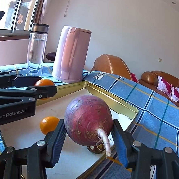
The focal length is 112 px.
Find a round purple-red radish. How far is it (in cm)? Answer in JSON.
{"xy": [88, 119], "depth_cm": 9.1}
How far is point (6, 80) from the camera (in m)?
0.139
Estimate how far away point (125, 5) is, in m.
1.847
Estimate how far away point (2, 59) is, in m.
1.154
